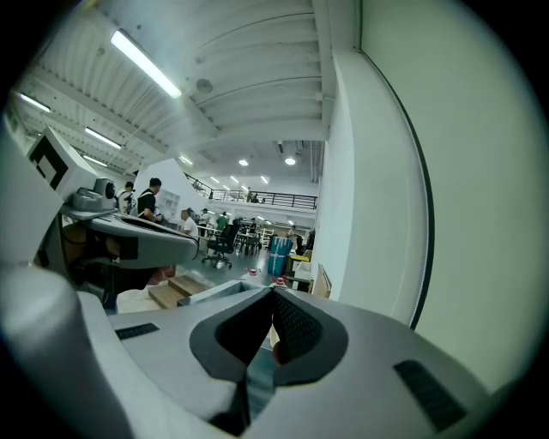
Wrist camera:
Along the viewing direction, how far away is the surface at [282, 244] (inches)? 120.7 in
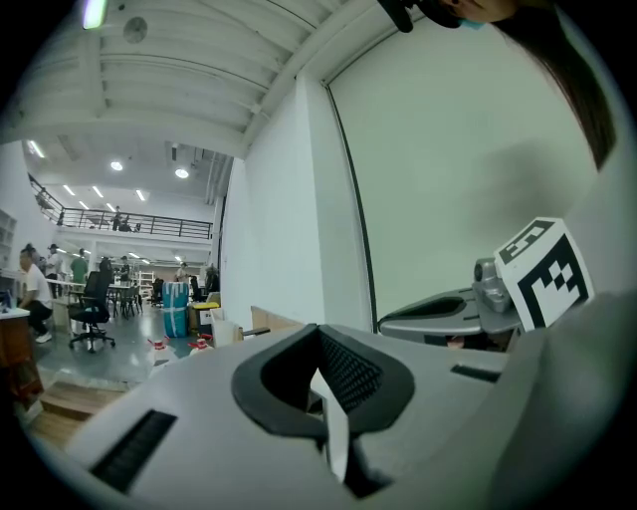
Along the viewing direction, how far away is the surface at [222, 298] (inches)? 78.7 in
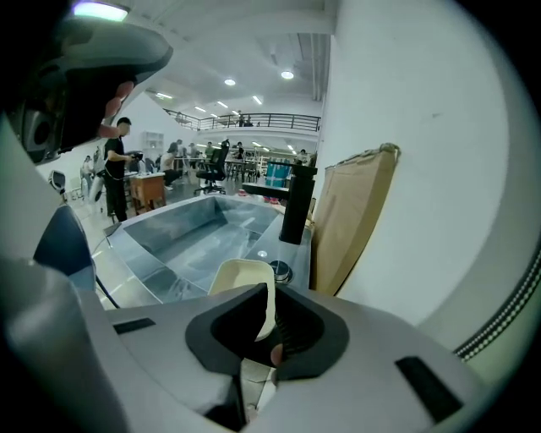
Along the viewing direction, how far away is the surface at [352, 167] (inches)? 7.2 in
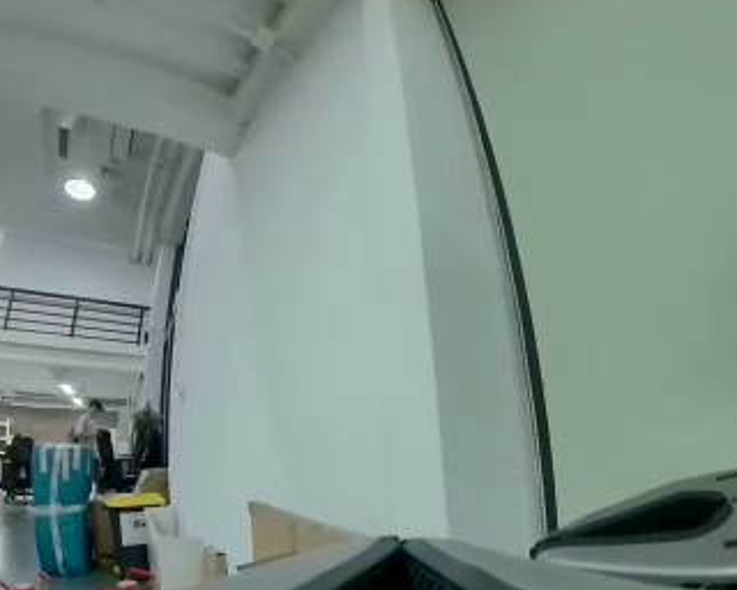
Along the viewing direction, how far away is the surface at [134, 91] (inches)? 58.0 in
